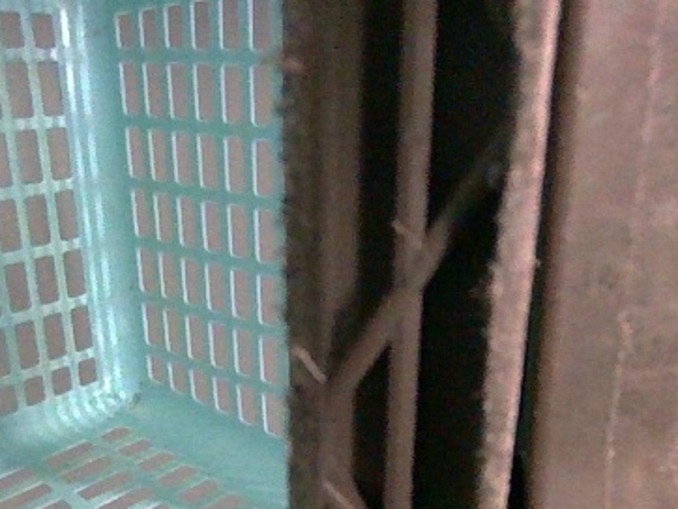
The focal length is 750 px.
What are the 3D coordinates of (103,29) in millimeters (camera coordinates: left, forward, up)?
(98, 329, 94)

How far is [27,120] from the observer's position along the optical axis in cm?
32.5

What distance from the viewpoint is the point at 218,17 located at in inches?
11.44

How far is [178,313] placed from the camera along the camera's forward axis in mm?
350

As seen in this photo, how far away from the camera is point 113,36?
328 mm

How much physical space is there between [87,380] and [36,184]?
0.097 m

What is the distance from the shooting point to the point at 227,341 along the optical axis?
13.09 inches

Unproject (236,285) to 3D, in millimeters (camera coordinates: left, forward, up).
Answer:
(43, 320, -14)

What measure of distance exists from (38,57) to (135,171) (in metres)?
0.059

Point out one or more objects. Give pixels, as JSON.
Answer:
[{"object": "brown handle", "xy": [611, 255]}]

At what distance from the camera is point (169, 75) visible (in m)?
0.316

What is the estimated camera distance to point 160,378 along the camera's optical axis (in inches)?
14.58

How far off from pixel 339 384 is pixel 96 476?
28.2cm

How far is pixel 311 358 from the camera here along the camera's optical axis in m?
0.081

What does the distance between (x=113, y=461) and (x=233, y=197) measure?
13.6 centimetres
